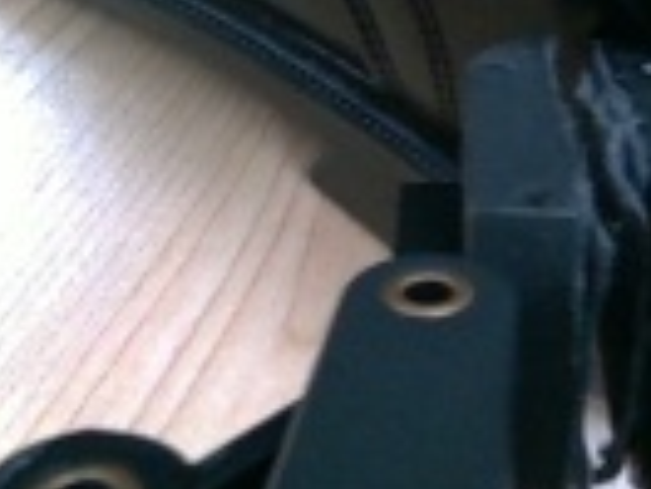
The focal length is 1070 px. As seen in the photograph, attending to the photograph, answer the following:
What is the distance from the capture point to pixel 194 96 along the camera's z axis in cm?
16.3

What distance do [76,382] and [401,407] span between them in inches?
3.73

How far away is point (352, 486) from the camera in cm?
5.9

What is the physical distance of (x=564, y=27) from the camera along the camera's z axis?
96 mm

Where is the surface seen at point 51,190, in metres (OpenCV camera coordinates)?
(-0.037, -0.008, 0.155)

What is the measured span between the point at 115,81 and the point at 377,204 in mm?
42

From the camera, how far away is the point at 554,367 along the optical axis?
3.17 inches

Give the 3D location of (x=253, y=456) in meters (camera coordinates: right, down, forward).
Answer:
(-0.004, 0.013, 0.071)

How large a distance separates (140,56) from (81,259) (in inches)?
1.23

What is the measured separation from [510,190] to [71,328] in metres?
0.089

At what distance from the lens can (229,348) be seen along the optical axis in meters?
0.157

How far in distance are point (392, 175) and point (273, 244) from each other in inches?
0.80

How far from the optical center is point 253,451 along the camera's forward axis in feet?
0.234

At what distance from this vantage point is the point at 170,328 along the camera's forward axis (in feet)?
0.509

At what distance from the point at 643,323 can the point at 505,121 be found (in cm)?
2.0

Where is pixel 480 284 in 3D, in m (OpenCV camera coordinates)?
(0.011, 0.003, 0.073)

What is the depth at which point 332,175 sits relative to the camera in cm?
16.3

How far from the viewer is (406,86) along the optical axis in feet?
0.392
